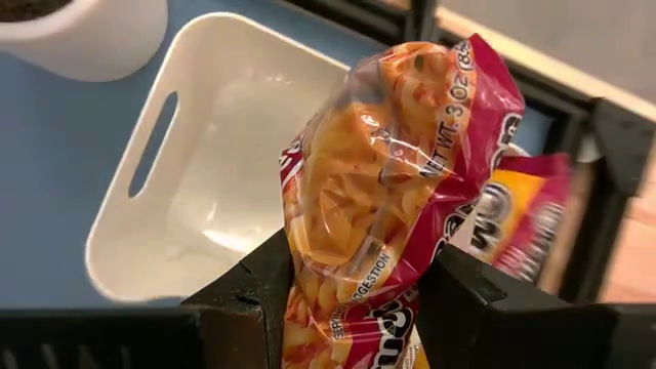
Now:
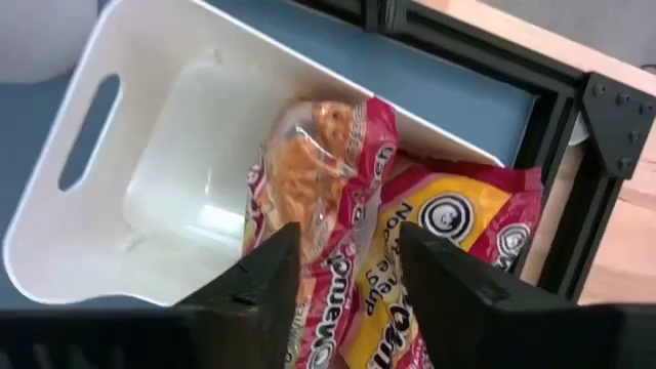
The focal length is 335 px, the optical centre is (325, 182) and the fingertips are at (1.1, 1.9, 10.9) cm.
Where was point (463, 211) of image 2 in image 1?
[504, 198]
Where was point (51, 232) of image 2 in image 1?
[118, 235]
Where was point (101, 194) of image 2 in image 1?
[154, 204]
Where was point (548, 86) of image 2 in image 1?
[561, 108]
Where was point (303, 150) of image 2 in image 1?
[363, 128]
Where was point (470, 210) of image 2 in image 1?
[510, 196]
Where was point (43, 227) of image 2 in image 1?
[114, 229]
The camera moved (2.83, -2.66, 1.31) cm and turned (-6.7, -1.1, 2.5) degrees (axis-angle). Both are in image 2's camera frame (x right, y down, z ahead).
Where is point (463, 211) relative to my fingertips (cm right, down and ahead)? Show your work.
In image 1: (504, 198)
Lens distortion: small
With the camera's turn undone = (504, 198) rotated by (6.7, 1.1, -2.5) degrees = (513, 151)
Disparity in y = 151 - 211 = -60 px
Pixels from centre = 151 - 182 = -31 px
Depth = (focal length * move down - pixels from centre * move ahead) / disparity = (335 * (-2.66) - (-31) * 1.31) / (-60) = (-891.1 - (-40.61)) / (-60) = -850.49 / (-60) = 14.2 cm
Right of the camera = (x - centre x) * depth / focal length = (463 - 325) * 14.2 / 335 = 5.8 cm
Down from the camera = (y - centre y) * depth / focal length = (211 - 182) * 14.2 / 335 = 1.2 cm
Offset = (right, down, depth) - fingertips = (5.8, 1.2, 14.2) - (1.1, 1.9, 10.9) = (4.7, -0.7, 3.3) cm
If I closed now, would that point be between the fingertips? no
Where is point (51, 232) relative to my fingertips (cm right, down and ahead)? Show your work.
In image 1: (118, 235)
Lens distortion: small
With the camera's turn undone = (118, 235) rotated by (6.7, 1.1, -2.5) degrees = (131, 204)
Disparity in x = 131 - 51 = 80 px
Pixels from centre = 131 - 325 = -194 px
Depth = (focal length * move right - pixels from centre * move ahead) / disparity = (335 * 2.83 - (-194) * 1.31) / 80 = (948.05 - (-254.14)) / 80 = 1202.19 / 80 = 15.0 cm
Right of the camera = (x - centre x) * depth / focal length = (51 - 325) * 15.0 / 335 = -12.3 cm
Down from the camera = (y - centre y) * depth / focal length = (232 - 182) * 15.0 / 335 = 2.2 cm
Offset = (right, down, depth) - fingertips = (-12.3, 2.2, 15.0) - (1.1, 1.9, 10.9) = (-13.4, 0.3, 4.1) cm
If I closed now, would that point be between the fingertips? no
